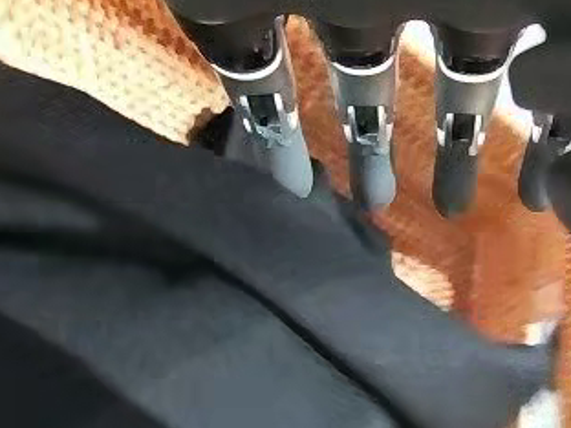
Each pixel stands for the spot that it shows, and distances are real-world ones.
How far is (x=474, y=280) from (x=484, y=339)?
264mm

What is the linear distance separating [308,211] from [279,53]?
0.056 metres

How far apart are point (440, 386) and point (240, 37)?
3.90 inches

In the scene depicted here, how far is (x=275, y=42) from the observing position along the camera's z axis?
0.431ft

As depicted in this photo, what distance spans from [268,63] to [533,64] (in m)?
0.081

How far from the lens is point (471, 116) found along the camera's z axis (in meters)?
0.147

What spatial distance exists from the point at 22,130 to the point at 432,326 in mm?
127

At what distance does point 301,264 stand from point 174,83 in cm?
23.4

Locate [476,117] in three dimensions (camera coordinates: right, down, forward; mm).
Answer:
(49, -25, 147)

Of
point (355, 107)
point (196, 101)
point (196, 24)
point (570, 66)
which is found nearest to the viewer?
point (570, 66)

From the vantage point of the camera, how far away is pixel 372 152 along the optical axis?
17.1 cm

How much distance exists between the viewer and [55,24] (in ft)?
1.153

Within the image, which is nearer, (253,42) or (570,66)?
(570,66)

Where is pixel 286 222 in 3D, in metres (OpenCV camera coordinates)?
(0.001, 0.003, 0.173)

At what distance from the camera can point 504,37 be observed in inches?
4.36

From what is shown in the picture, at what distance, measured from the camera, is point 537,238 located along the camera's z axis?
14.10 inches

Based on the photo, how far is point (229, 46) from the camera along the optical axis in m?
0.126

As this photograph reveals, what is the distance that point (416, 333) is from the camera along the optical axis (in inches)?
6.10

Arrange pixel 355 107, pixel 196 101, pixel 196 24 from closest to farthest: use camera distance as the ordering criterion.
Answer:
pixel 196 24
pixel 355 107
pixel 196 101

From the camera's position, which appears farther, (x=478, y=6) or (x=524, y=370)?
(x=524, y=370)

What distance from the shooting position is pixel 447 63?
0.441 feet

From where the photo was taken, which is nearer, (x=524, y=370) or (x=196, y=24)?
(x=196, y=24)

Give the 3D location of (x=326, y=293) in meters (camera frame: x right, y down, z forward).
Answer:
(0.011, 0.022, 0.159)
